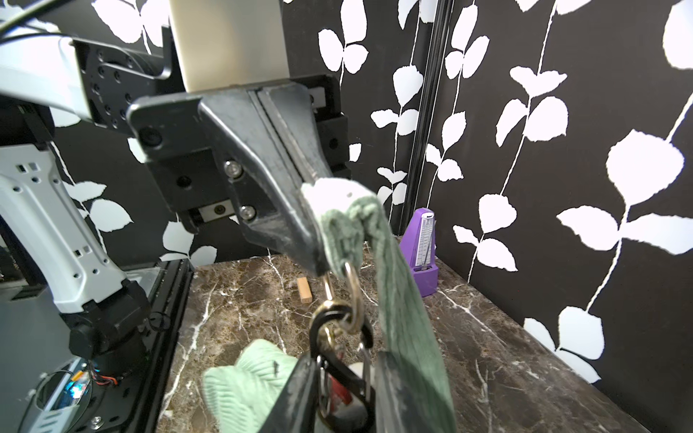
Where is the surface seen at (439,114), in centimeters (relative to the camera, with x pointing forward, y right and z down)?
(72.3, 28.6, -29.9)

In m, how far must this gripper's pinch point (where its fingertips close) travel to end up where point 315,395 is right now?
0.02

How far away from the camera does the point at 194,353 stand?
1.444ft

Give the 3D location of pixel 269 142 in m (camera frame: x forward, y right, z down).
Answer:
(0.080, -0.024, -0.024)

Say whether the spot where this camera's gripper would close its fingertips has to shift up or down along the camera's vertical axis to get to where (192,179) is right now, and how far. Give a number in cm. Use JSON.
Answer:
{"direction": "up", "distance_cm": 6.9}

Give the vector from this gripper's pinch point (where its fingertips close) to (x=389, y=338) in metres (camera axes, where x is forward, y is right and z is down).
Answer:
(-0.015, 0.015, -0.015)

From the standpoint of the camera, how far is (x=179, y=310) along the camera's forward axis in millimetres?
531

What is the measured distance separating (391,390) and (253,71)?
0.13 meters

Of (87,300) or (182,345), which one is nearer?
(87,300)

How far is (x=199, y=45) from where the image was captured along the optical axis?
95 mm

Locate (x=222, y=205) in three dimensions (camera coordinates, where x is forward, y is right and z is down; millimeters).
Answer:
(125, -62, -8)

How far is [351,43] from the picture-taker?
2.012 feet

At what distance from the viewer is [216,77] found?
0.10 meters

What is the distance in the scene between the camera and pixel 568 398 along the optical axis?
1.355 ft

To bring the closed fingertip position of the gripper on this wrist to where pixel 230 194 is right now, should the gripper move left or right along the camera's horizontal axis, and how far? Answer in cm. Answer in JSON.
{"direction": "left", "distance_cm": 5.0}

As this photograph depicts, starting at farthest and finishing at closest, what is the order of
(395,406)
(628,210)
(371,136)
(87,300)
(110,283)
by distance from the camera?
(371,136)
(628,210)
(110,283)
(87,300)
(395,406)

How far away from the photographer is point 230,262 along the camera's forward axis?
0.68 metres

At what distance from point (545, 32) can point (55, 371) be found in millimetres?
1003

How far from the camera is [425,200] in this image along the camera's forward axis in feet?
2.67

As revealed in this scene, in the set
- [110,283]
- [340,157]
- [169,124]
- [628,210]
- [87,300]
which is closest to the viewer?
[169,124]

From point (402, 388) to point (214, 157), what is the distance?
0.367ft

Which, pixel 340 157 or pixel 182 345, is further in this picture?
pixel 182 345

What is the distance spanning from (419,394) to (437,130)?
76.7cm

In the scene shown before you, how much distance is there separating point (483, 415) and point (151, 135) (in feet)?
1.70

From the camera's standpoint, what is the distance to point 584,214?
430 mm

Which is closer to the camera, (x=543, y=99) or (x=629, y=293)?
(x=629, y=293)

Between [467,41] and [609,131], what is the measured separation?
0.38 meters
